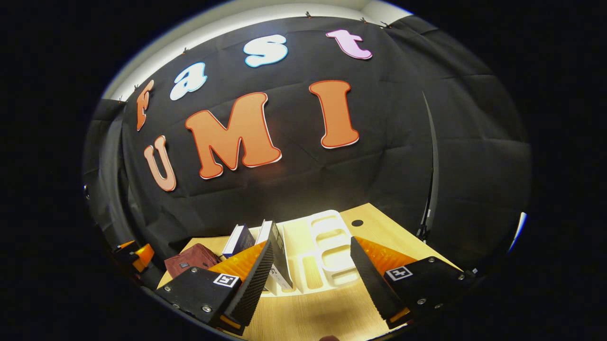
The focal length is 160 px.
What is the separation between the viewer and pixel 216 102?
1.468ft

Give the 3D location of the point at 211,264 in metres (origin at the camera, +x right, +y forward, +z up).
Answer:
(-0.334, 0.382, -0.366)

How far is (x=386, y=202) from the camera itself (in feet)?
2.417

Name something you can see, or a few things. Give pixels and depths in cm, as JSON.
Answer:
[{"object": "bookshelf", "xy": [327, 251], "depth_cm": 33.9}]

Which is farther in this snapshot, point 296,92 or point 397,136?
point 397,136

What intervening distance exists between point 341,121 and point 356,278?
1.968 ft

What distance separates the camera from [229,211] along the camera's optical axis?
2.088 ft

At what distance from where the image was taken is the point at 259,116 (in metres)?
0.490

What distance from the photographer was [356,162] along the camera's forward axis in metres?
0.628

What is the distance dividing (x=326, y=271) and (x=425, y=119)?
842mm

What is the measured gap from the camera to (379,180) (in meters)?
0.699

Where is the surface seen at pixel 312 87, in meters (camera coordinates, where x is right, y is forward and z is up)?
(0.031, 0.476, 0.362)

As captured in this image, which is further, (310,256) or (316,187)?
(316,187)

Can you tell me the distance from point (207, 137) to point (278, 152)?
28.8cm

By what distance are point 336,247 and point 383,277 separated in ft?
1.007

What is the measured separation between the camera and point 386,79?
484mm

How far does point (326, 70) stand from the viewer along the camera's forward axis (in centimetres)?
45.8

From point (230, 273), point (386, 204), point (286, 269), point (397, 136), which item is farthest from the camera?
point (386, 204)
